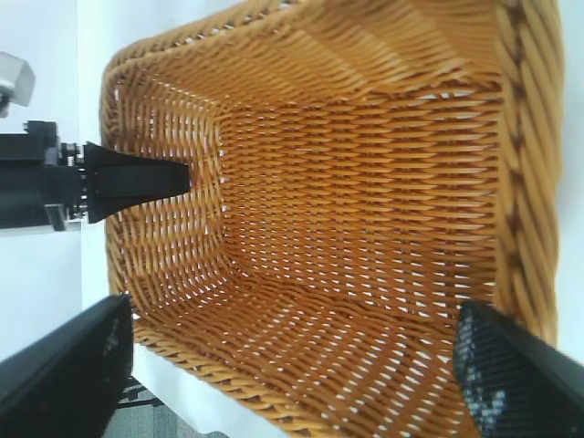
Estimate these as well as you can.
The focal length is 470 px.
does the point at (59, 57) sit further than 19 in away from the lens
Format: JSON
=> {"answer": true}
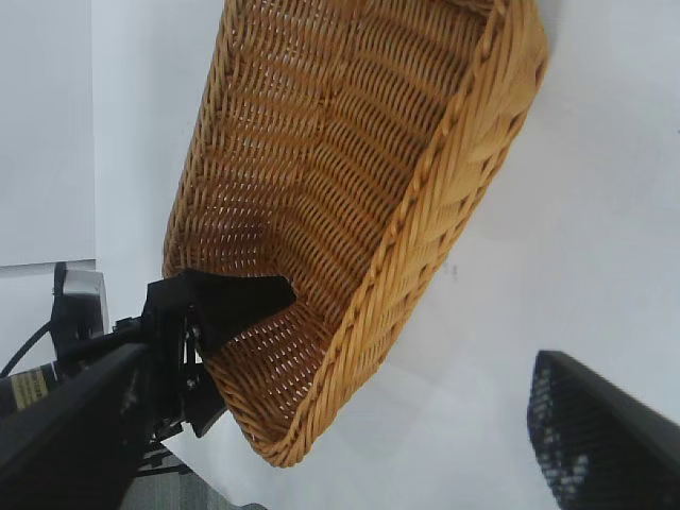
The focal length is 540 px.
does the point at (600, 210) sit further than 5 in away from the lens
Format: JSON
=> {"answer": true}
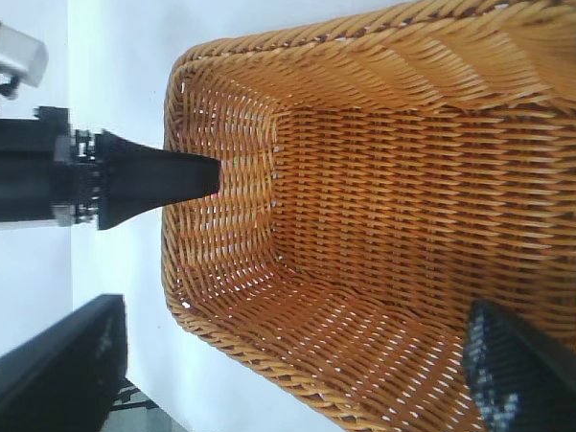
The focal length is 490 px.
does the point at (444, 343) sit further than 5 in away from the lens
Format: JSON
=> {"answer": true}
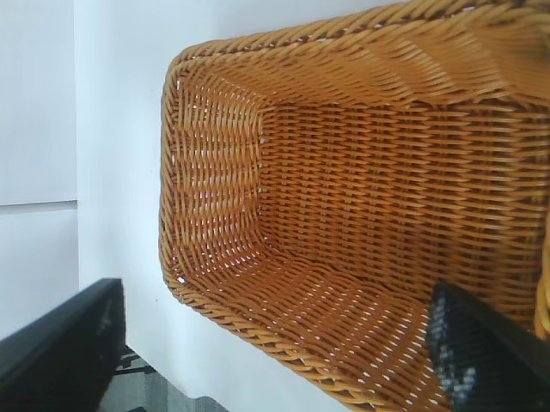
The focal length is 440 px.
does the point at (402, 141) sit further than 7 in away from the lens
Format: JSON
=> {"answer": true}
